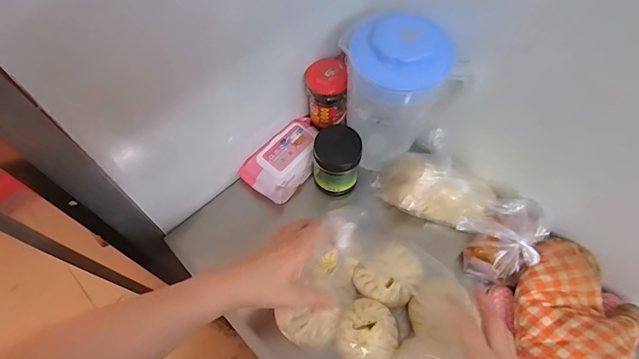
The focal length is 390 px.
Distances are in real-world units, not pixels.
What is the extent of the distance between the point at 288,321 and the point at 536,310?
0.311 meters

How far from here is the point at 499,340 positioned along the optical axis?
1.278ft

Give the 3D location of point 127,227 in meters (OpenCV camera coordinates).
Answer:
(-0.263, 0.066, 0.518)

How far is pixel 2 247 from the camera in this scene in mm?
1479

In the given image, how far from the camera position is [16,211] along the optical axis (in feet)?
4.673

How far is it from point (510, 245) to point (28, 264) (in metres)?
1.797

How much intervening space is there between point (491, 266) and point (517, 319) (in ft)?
0.236

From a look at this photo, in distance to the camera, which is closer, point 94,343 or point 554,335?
point 94,343

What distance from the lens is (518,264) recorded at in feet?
1.761

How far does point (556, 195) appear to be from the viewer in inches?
22.38

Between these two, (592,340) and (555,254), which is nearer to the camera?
(592,340)

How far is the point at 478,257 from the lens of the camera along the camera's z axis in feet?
1.783

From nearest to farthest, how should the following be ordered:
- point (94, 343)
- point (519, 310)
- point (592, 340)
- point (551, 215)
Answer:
point (94, 343) → point (592, 340) → point (519, 310) → point (551, 215)

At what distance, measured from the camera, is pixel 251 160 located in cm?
62.4

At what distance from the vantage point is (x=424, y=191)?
0.550m

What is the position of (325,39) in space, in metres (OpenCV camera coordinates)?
(0.008, -0.202, 0.563)

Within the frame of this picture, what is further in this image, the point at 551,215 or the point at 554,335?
the point at 551,215

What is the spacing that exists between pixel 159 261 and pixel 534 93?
63.6cm

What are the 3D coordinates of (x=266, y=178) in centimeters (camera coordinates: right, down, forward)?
(-8.3, -0.2, 60.3)

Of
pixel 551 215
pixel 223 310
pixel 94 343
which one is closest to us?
pixel 94 343

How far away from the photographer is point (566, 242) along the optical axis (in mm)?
545

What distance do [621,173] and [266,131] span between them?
1.618ft

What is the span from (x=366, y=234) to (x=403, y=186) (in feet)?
0.433
